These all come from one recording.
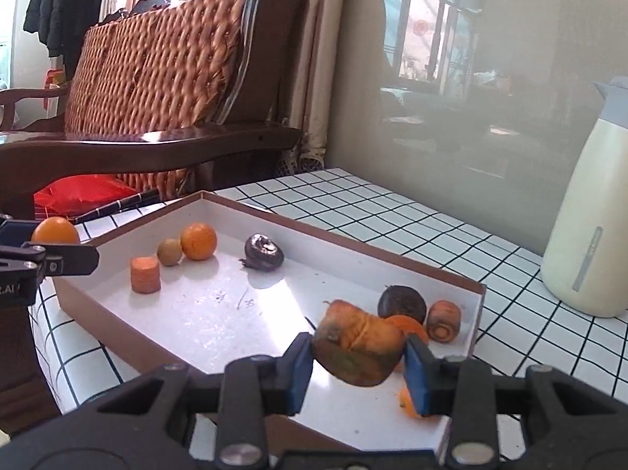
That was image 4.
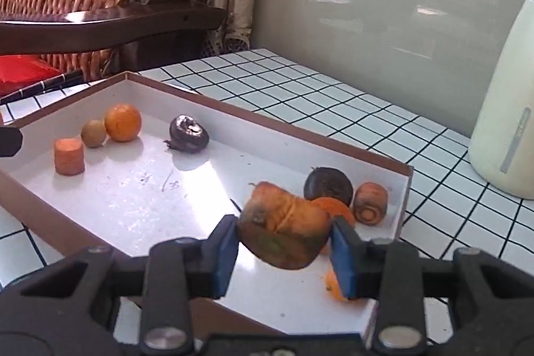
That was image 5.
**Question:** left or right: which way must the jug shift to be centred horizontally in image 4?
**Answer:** Left.

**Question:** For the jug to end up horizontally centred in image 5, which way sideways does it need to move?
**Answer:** Left.

